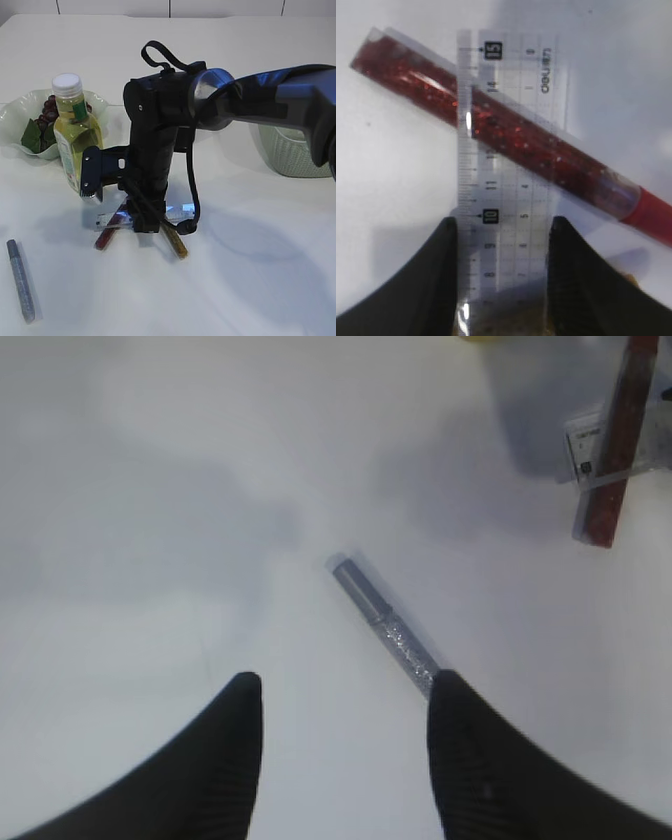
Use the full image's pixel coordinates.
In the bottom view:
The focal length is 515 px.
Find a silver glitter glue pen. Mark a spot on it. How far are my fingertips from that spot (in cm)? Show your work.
Where the fingertips would meet: at (345, 707), depth ≈ 12.0 cm
Silver glitter glue pen: at (384, 626), depth ≈ 24.6 cm
Forward = object depth − fingertip depth = 24.6 − 12.0 = 12.6 cm
Right of the fingertips ≈ 2.1 cm
Down from the fingertips ≈ -0.5 cm
Total distance = √(forward² + right² + down²) = √(12.6² + 2.1² + (-0.5)²) = 12.8 cm
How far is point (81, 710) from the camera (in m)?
0.246
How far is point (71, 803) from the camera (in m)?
0.247
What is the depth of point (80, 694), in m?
0.245
